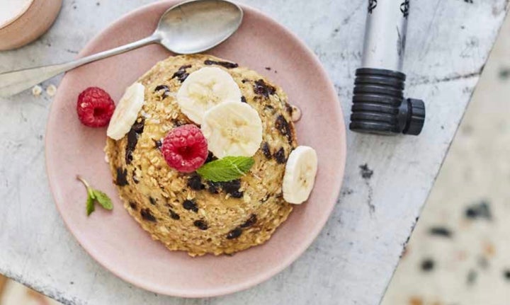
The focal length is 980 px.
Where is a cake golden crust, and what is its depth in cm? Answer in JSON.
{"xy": [190, 193], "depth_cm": 51.4}
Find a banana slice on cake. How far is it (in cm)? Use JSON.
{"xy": [206, 92], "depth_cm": 51.6}
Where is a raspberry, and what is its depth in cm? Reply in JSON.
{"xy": [185, 148], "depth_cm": 49.2}
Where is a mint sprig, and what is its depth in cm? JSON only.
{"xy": [226, 168], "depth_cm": 50.1}
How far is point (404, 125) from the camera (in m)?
0.55
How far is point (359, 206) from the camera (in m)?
0.57
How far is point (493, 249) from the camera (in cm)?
68.9
